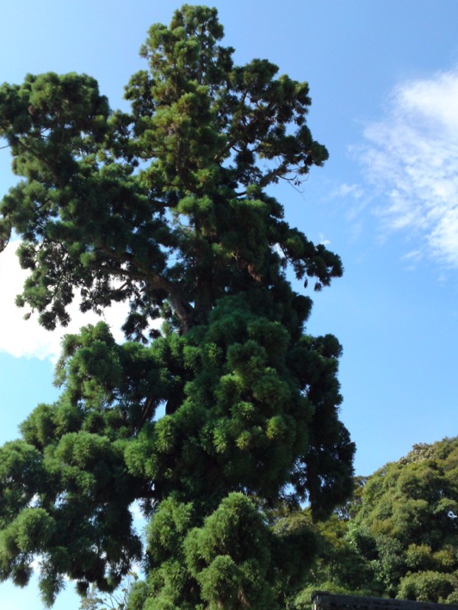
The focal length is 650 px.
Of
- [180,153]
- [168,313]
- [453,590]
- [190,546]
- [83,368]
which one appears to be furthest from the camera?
[453,590]

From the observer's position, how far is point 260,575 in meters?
7.27

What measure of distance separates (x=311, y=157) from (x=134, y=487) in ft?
27.2

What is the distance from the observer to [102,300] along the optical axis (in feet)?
43.7

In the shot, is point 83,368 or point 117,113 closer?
point 83,368

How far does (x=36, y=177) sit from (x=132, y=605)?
23.3ft

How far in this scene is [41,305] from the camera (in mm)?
12643

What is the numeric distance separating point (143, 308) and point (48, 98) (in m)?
5.00

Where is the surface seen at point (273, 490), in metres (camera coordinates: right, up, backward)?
(0.61, -2.55, -8.98)

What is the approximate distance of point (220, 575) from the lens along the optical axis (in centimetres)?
710

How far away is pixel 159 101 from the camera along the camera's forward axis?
42.7 ft

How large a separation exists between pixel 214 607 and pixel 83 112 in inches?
322

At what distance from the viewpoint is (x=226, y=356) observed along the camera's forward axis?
29.7 ft

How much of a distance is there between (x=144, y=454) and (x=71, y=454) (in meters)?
1.07

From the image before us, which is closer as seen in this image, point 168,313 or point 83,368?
point 83,368

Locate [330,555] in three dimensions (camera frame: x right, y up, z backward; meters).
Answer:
(2.81, -6.94, -18.20)

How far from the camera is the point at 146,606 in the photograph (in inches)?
299

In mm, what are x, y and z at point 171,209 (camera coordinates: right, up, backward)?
(-1112, 1858, -12561)

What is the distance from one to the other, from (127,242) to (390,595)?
43.1ft

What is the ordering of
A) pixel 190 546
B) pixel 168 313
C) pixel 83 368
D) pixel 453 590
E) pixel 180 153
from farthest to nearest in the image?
pixel 453 590
pixel 168 313
pixel 180 153
pixel 83 368
pixel 190 546

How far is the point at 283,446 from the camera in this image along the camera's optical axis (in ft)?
27.9

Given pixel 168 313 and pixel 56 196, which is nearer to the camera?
pixel 56 196

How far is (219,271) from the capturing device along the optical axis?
38.8 feet
